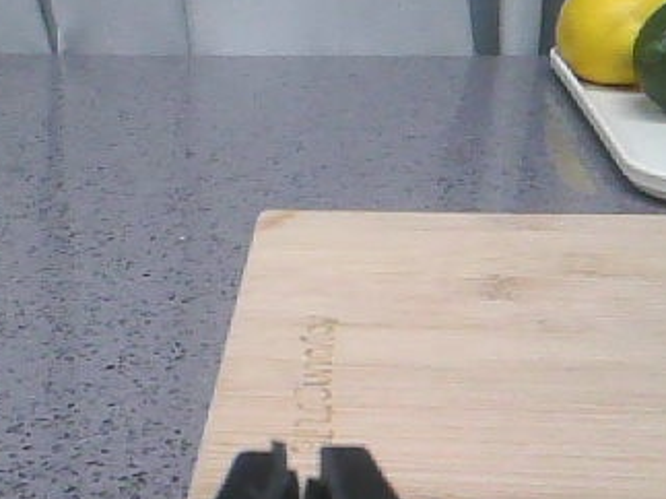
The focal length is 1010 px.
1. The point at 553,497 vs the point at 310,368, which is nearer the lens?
I'd say the point at 553,497.
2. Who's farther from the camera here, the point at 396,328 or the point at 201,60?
The point at 201,60 is further away.
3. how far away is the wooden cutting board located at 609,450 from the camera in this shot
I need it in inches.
Maybe 9.3 inches.
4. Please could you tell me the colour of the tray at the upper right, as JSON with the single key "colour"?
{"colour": "white"}
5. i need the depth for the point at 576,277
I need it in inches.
12.7 inches or so.
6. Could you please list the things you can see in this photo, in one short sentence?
There is a wooden board, a speckled countertop, a white tray holding a yellow item and a dark green item, and dark gripper tips at the bottom edge.
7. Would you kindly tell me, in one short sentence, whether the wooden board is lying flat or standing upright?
The wooden board is lying flat on the countertop.
